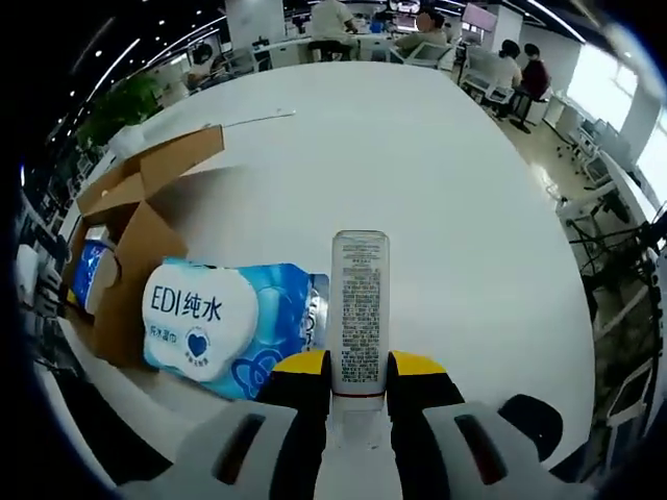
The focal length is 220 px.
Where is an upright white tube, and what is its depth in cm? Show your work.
Location: (359, 307)
Endpoints: (330, 319), (388, 321)
Size in pixels = sqrt((388 - 330)**2 + (321 - 319)**2) = 58 px
Physical size ~ 2.7 cm
Depth = focal length * physical size / size in pixels = 220 * 2.7 / 58 = 10.2 cm
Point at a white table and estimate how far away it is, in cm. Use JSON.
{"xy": [417, 177], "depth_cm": 26.0}
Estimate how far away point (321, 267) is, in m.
0.201
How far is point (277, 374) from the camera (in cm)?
7.9
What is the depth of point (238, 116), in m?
0.396
